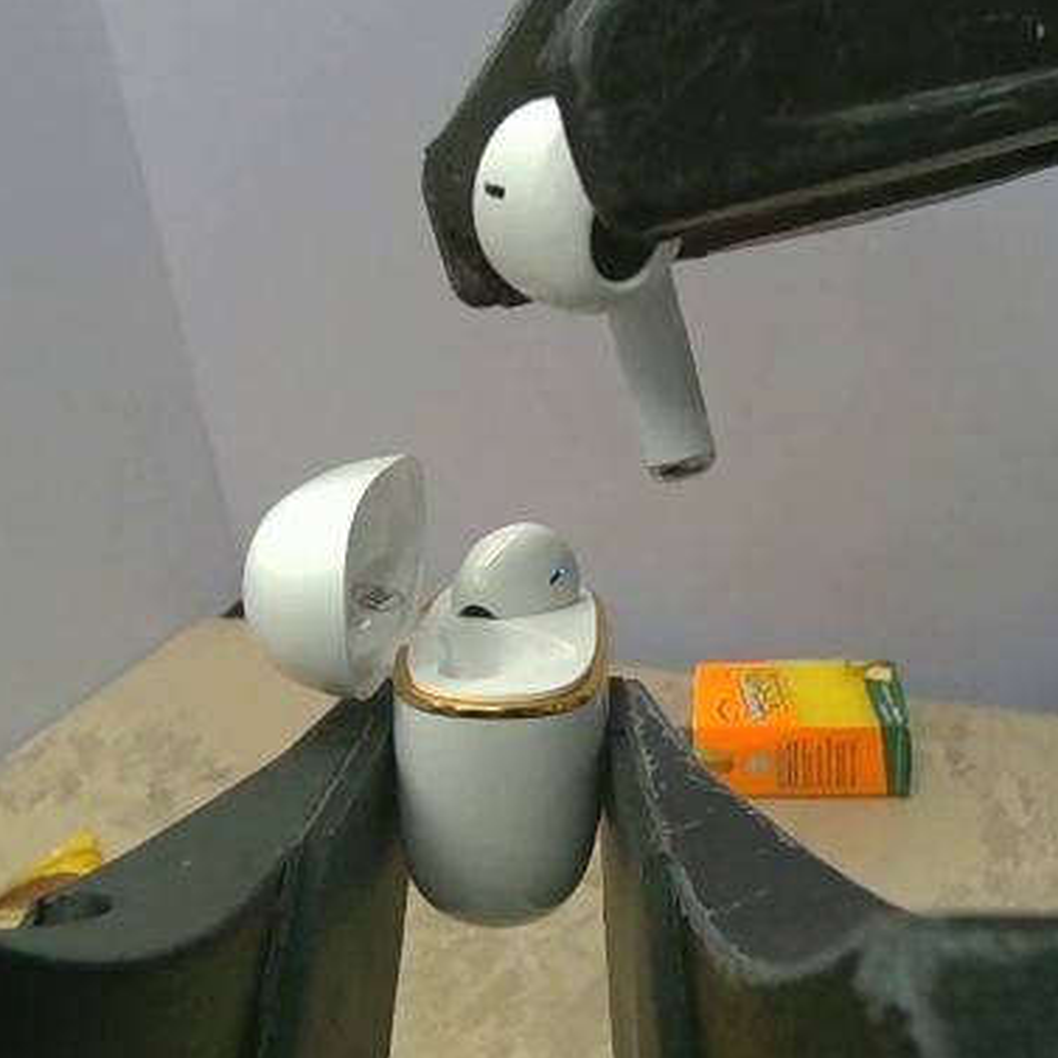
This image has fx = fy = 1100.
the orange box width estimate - 8.0 cm
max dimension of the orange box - 11.7 cm
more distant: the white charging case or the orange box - The orange box
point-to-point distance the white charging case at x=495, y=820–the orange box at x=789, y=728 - 49.9 cm
